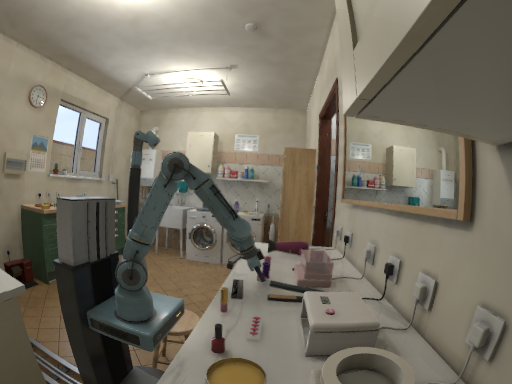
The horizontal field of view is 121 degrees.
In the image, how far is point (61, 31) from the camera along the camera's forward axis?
5.134 feet

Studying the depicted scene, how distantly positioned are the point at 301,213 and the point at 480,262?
2.575 m

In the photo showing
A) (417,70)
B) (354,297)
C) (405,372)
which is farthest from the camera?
(354,297)

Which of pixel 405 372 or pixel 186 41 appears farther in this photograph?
pixel 186 41

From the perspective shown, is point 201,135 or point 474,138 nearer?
point 474,138

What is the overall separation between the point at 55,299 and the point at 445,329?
9.548 ft

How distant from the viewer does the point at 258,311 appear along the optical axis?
0.653 meters

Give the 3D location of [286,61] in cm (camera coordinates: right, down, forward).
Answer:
(36.3, -155.2, 257.0)

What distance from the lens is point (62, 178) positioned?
2.692m

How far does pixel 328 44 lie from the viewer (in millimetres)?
2026

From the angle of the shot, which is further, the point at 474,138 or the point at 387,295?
the point at 387,295

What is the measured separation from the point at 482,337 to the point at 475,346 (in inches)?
0.93

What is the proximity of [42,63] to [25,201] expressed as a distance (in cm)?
178.7

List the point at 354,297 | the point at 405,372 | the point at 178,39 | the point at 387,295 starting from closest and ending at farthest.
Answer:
the point at 405,372 → the point at 354,297 → the point at 387,295 → the point at 178,39

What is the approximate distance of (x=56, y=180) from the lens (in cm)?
257.5

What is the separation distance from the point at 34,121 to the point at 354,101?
3.510 metres

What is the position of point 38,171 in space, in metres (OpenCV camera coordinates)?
(-2.821, -0.266, 2.226)

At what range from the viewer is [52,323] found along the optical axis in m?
1.310

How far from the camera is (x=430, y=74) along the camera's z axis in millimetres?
162

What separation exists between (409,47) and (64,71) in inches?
155.08

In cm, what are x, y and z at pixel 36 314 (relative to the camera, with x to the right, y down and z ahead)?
(-197.1, 110.0, 132.1)

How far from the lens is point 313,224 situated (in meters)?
2.657

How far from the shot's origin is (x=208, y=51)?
2414 mm
